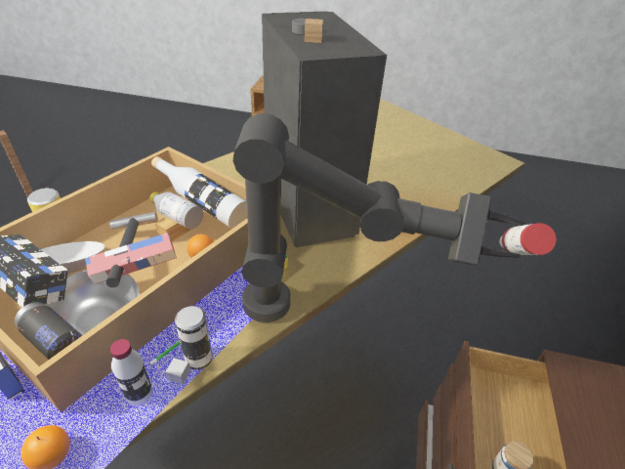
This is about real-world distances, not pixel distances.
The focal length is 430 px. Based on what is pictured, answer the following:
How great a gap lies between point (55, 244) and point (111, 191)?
186mm

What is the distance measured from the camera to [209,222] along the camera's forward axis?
1168 millimetres

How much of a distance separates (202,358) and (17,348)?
303 millimetres

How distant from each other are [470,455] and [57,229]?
3.704 ft

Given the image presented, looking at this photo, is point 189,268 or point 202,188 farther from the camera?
point 202,188

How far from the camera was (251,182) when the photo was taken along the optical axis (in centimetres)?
72.2

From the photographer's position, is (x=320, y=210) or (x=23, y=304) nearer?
(x=23, y=304)

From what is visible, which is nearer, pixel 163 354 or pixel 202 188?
pixel 163 354

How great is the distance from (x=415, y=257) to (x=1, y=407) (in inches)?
80.32

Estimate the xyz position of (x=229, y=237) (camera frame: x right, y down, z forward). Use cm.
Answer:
(-18.3, 0.8, 96.0)

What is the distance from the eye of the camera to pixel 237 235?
38.66 inches

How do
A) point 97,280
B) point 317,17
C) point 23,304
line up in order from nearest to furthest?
point 23,304
point 97,280
point 317,17

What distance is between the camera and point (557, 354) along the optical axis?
1252 millimetres

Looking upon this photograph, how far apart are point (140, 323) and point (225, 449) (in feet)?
3.28

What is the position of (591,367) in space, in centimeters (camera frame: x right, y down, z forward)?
(78.7, 37.6, 122.3)

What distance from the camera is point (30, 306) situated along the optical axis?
78.2cm

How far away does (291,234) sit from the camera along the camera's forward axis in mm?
1126

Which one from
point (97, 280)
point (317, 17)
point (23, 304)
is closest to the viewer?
point (23, 304)

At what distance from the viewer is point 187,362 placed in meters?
0.81

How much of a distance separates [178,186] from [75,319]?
1.268 feet

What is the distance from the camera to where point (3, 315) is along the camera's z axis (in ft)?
2.98

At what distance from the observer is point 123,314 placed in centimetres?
78.6

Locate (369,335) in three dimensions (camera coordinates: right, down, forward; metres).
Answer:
(0.268, 0.474, 2.033)
